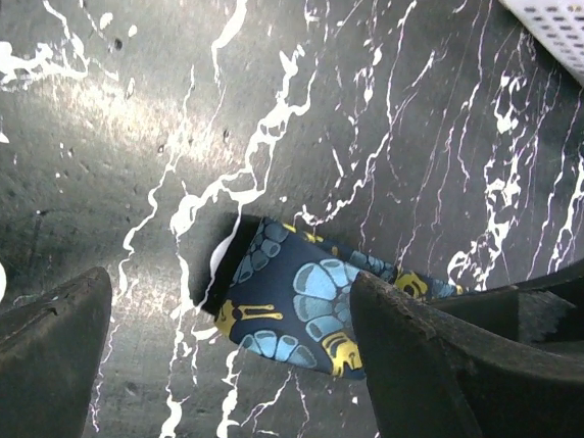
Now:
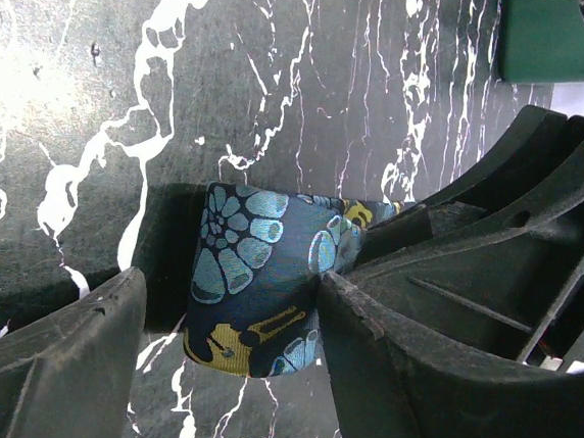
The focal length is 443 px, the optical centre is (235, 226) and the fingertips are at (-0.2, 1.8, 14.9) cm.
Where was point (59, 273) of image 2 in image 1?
[174, 257]
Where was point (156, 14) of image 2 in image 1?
[269, 116]
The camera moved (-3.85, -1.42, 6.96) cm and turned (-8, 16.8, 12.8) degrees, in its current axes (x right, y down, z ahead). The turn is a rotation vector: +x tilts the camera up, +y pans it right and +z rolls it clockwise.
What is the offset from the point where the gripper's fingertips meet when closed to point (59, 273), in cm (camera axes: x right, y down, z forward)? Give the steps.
In image 1: (174, 257)
Lens distortion: small
With the camera's turn undone = (174, 257) rotated by (8, -16.8, -12.8) degrees = (35, 224)
Disparity in y = 224 - 273 = -49 px
Pixels from centre = 224 - 226 = -2 px
Depth = (focal length × move down - pixels from centre × move ahead) / disparity = (443 × (-1.42) - (-2) × 6.96) / (-49) = (-629.06 - (-13.92)) / (-49) = -615.14 / (-49) = 12.6 cm
Right of the camera = (x - centre x) × depth / focal length = (59 - 235) × 12.6 / 443 = -5.0 cm
Down from the camera = (y - centre y) × depth / focal length = (273 - 226) × 12.6 / 443 = 1.3 cm
Offset = (right, down, depth) - fingertips = (-5.0, 1.3, 12.6) - (-0.2, 1.8, 14.9) = (-4.8, -0.5, -2.3) cm
Between the fingers? no
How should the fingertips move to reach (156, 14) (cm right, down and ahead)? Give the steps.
In image 1: (269, 116)
Lens distortion: small
With the camera's turn undone = (269, 116) rotated by (8, -16.8, -12.8) degrees = (102, 53)
Disparity in x = 102 - 156 = -54 px
Pixels from centre = 102 - 235 = -133 px
Depth = (focal length × move right - pixels from centre × move ahead) / disparity = (443 × (-3.85) - (-133) × 6.96) / (-54) = (-1705.55 - (-925.68)) / (-54) = -779.87 / (-54) = 14.4 cm
Right of the camera = (x - centre x) × depth / focal length = (156 - 235) × 14.4 / 443 = -2.6 cm
Down from the camera = (y - centre y) × depth / focal length = (14 - 226) × 14.4 / 443 = -6.9 cm
Offset = (right, down, depth) - fingertips = (-2.6, -6.9, 14.4) - (-0.2, 1.8, 14.9) = (-2.4, -8.7, -0.5) cm
Between the fingers? no
